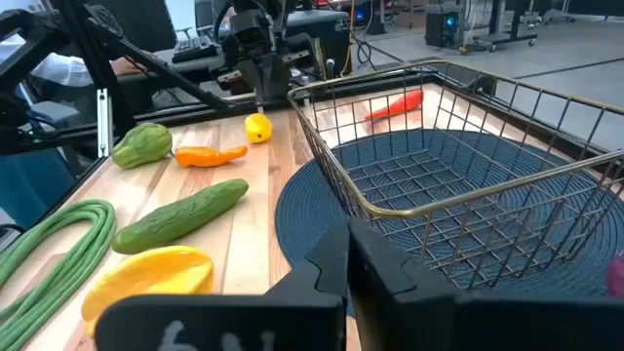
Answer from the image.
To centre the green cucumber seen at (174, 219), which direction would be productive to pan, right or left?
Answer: Left.
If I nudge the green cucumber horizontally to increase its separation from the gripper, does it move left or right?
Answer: Left.
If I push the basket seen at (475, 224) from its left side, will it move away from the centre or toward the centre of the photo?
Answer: Away from the centre.
